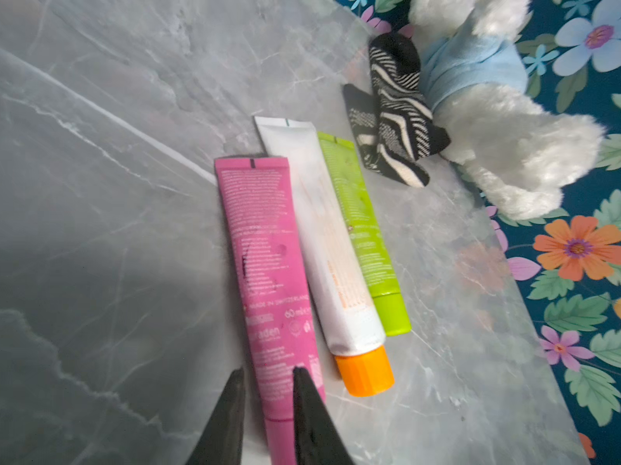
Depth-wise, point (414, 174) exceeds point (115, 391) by 19.0 centimeters.
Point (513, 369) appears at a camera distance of 33.2 centimeters.
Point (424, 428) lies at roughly 20.0 centimeters from the camera.
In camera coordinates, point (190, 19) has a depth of 16.9 centimeters.
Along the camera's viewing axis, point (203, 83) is 16.0 centimeters out.
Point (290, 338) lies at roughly 12.0 centimeters from the camera.
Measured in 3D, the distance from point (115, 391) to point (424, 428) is 20.5 centimeters.
